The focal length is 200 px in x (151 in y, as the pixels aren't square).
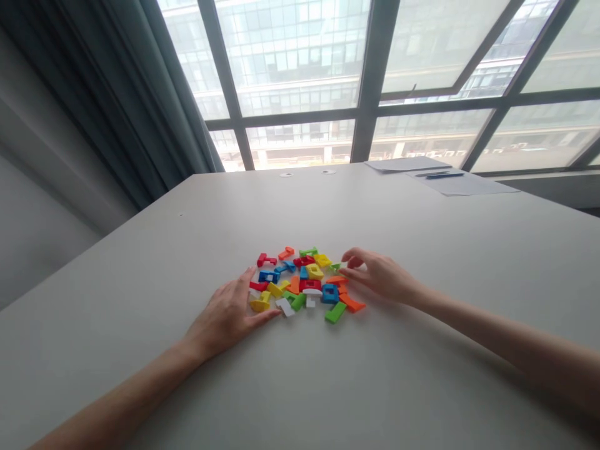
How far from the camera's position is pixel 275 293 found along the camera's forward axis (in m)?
0.323

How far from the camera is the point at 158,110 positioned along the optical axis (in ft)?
3.060

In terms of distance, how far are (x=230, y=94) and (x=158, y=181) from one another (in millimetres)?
797

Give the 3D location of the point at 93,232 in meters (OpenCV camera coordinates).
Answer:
(-1.396, 0.064, 1.221)

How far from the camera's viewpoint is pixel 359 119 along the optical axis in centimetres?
121.3

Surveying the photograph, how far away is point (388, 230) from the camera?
599mm

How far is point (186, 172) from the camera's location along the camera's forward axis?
1.199 meters

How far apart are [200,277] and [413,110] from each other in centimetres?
161.2

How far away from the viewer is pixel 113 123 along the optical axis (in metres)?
0.934

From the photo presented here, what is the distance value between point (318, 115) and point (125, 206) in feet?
4.869

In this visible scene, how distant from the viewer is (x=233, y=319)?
0.251 meters

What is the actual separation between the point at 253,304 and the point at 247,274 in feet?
0.198

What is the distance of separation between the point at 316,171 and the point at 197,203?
569mm

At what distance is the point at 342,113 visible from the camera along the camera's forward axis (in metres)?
1.245

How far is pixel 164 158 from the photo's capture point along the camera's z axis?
1.078 meters

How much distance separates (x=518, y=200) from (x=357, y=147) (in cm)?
97.8

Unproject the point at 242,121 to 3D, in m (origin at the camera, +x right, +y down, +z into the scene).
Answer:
(-0.361, -0.856, 1.185)

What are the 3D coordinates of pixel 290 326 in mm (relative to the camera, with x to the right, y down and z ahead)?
(-15, 190, 275)
